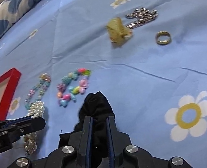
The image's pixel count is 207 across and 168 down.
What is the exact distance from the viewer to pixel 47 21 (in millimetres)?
462

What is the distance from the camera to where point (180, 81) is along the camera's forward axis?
5.67 inches

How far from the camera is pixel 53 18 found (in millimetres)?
446

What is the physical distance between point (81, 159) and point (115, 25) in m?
0.195

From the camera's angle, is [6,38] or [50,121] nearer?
[50,121]

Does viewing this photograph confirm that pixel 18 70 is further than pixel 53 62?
Yes

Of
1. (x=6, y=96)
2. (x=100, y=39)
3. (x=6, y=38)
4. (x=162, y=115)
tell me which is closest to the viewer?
(x=162, y=115)

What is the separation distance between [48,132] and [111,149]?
14.4 cm

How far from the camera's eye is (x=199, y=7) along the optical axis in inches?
7.35

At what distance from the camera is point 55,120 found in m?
0.204

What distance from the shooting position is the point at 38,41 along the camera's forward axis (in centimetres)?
40.2

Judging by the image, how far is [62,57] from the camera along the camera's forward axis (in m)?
0.289

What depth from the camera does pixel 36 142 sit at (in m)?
0.194

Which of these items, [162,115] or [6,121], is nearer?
[162,115]

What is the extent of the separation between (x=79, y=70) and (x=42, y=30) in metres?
0.298

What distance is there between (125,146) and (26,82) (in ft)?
0.981

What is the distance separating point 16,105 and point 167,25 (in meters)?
0.324

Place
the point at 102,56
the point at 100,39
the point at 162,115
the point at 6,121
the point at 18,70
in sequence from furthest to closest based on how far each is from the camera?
the point at 18,70 > the point at 100,39 > the point at 102,56 > the point at 6,121 > the point at 162,115

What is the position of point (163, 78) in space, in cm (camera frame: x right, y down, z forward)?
(6.7, -0.6, 15.9)

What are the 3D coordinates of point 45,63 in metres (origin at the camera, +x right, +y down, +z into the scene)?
(-0.125, -0.044, 0.308)

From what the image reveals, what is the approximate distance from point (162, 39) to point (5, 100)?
0.334 metres

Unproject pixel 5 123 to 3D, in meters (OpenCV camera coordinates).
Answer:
(-0.144, 0.059, 0.181)

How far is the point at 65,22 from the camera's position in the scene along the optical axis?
379mm
